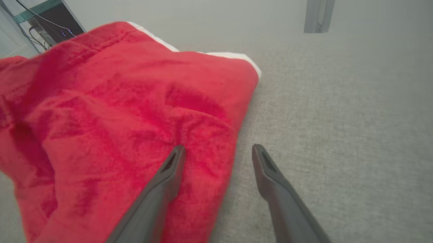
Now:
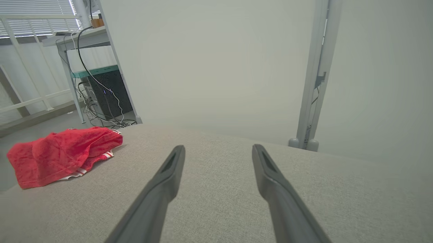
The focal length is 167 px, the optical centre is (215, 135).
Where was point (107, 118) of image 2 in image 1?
hidden
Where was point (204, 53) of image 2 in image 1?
out of view
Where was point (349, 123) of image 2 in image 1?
out of view
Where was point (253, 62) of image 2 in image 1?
out of view
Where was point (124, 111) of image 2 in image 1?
hidden
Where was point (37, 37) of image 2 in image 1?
out of view
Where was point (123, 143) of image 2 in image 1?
hidden
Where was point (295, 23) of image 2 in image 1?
out of view
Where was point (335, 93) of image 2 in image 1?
out of view
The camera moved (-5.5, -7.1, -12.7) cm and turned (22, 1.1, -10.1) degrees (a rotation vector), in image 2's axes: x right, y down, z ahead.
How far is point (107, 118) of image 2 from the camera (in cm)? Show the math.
Same point in image 1: hidden, so can't triangulate
Estimated depth ≈ 185.4 cm
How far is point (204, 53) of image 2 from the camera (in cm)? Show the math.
Same point in image 1: out of view, so can't triangulate
Estimated depth ≈ 70.9 cm
